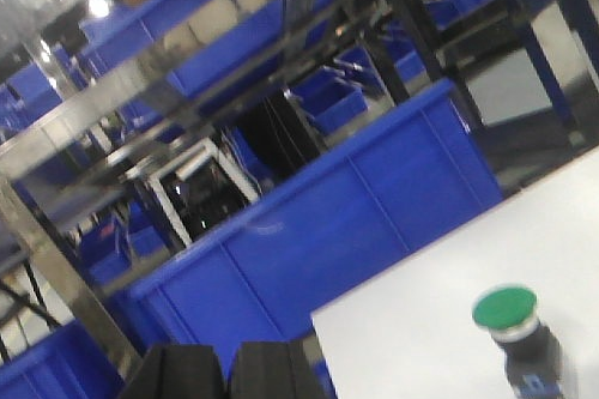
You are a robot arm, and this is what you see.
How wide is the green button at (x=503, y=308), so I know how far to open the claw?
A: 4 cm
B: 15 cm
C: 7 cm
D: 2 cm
A
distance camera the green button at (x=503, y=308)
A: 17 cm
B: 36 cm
B
